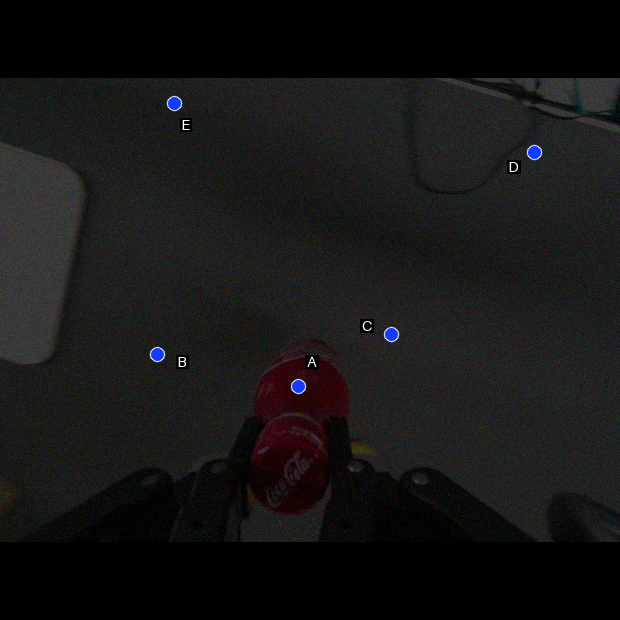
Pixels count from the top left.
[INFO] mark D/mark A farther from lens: mark D
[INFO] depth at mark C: 457 millimetres
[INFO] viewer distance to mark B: 476 millimetres
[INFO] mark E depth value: 426 millimetres
